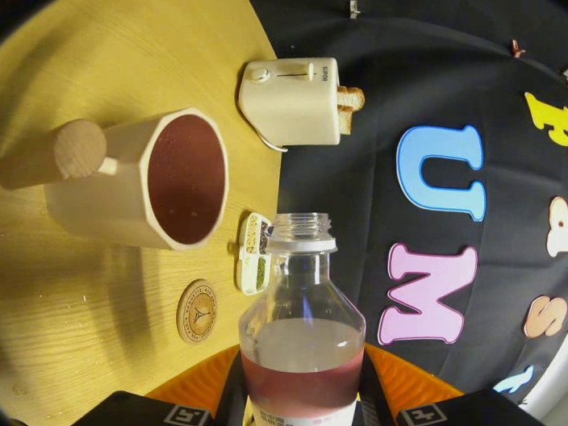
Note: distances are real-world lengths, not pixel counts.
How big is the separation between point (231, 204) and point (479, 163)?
0.749 metres

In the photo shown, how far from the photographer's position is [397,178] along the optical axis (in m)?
0.707

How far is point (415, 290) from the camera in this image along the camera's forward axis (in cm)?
67.1

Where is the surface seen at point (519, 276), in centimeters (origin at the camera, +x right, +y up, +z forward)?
(78.1, -22.2, 59.6)

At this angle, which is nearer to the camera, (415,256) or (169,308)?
(169,308)

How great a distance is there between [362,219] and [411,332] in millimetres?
434

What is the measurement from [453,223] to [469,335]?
0.445 metres

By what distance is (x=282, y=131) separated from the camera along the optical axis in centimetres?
49.2

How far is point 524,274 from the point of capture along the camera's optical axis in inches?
23.26

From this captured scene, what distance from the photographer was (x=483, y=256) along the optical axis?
63.3cm

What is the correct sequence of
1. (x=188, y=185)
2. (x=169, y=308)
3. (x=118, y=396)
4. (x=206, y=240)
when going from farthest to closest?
(x=169, y=308) → (x=188, y=185) → (x=206, y=240) → (x=118, y=396)

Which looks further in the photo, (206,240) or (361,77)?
(361,77)

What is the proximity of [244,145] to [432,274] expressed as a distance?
638mm

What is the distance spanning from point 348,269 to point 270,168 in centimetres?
38.7

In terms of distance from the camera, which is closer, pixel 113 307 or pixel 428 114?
pixel 113 307

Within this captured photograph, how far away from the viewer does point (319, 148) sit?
76.1 centimetres

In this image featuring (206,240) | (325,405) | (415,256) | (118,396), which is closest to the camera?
(118,396)

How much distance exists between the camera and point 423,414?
52 mm

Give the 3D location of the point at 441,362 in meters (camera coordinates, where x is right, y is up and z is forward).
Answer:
(0.523, -0.569, 0.631)

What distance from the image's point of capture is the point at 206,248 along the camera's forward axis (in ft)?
1.055

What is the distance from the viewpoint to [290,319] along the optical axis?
0.331 feet

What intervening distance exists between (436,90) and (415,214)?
50.3cm

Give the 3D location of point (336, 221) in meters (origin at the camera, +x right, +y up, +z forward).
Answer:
(0.149, -0.026, 0.735)
